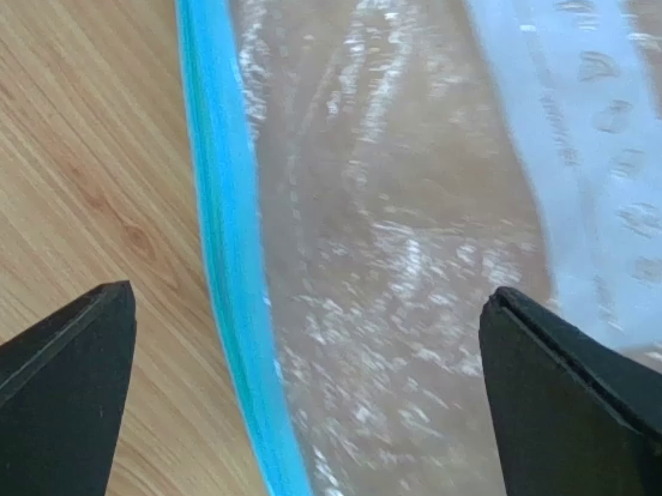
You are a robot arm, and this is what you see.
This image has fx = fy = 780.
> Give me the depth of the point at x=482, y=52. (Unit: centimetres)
28.2cm.
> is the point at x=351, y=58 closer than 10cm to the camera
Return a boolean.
False
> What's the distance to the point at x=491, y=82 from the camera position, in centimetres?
28.4cm.
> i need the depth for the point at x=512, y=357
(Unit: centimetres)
12.7cm.
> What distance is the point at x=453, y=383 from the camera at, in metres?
0.295m.
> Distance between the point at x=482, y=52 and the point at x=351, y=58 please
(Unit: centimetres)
5.1cm.
